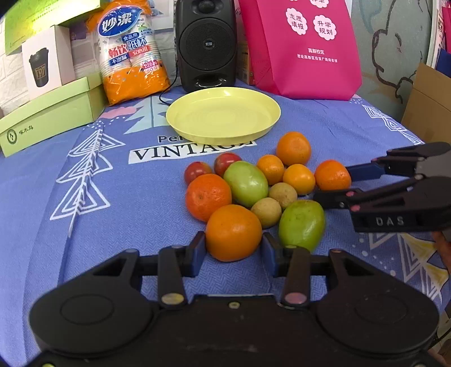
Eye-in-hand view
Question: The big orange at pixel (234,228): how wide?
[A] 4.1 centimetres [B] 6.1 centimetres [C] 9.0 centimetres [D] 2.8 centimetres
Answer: [A] 4.1 centimetres

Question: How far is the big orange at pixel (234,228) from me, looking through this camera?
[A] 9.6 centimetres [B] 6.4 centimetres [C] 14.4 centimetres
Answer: [C] 14.4 centimetres

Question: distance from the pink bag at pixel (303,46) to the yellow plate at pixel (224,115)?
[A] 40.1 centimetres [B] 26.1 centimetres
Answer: [B] 26.1 centimetres

